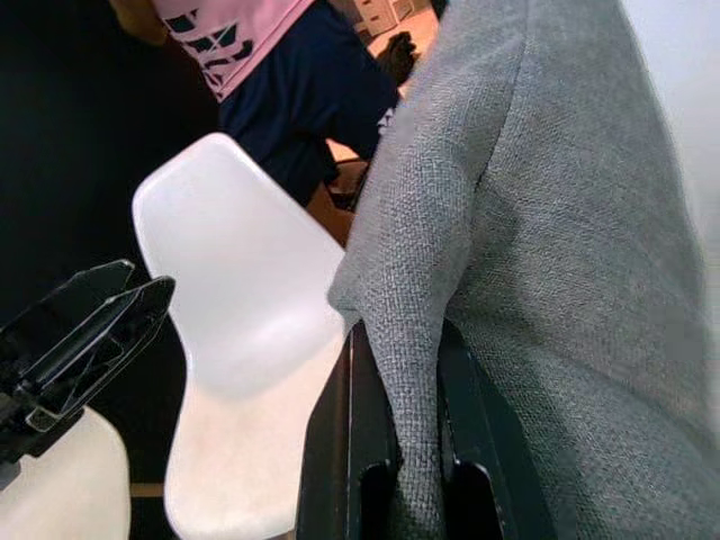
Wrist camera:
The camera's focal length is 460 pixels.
the depth at the point at <474, 62> (inches)?
The point at <474, 62> sits about 4.8 inches away.
How far away from the viewer does the cloth at pixel <541, 226> sit (inches)?
Approximately 4.3 inches.
the depth at the point at <587, 366> (inches)?
3.9 inches from the camera.
Of the two, the point at <379, 377> and the point at <308, 133>, which is closest to the camera?
The point at <379, 377> is the nearer one.
Estimate depth: the point at <244, 133>. I need it in inches.
About 37.6 inches.
Depth estimate for the point at <447, 444>, please. I need it in inches.
2.6 inches from the camera.
distance from camera to the point at <359, 351> (inches)?
Roughly 3.0 inches.
How far is the cloth at pixel <541, 226> from the point at <379, 377> (inches)?
Close to 2.4 inches.
